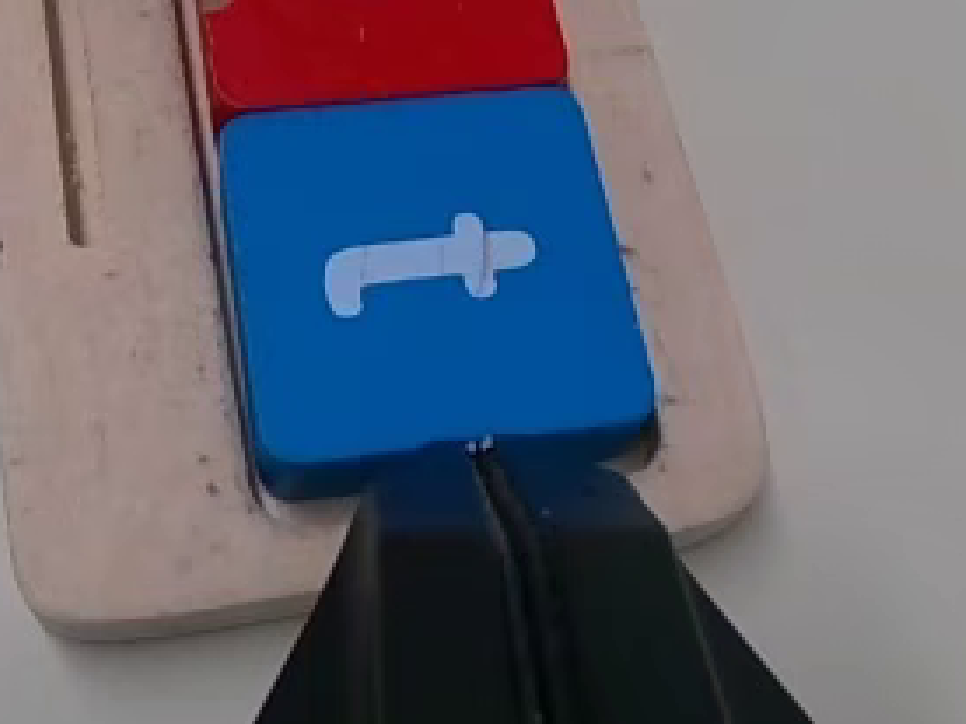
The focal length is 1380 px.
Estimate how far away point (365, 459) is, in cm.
10.0
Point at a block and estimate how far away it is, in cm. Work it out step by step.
Position in the image: (425, 267)
Edge pixels: (236, 312), (621, 257)
Apparent size = √((621 - 236)² + (312 - 257)²) = 389 px
Actual size ≈ 3.1 cm
Distance = focal length × actual size / apparent size = 1380 × 3.1 / 389 = 11.0 cm
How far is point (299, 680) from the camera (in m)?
0.077
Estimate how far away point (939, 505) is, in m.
0.116
